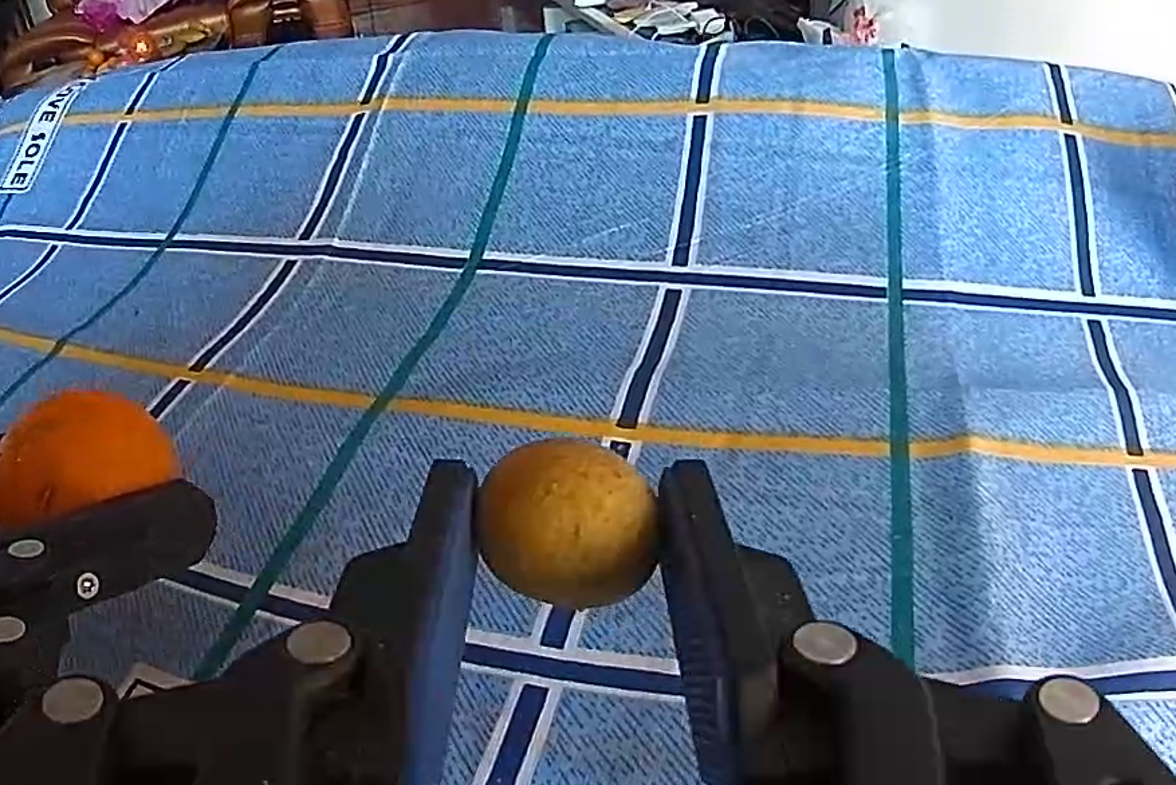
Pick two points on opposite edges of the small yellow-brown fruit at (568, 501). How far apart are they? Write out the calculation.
True span ≈ 2.4 cm
Opposite edges: (568, 439), (568, 607)
Apparent span = 607 - 439 = 168 px
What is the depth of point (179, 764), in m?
0.06
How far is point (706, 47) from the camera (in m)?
0.35
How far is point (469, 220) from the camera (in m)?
0.32
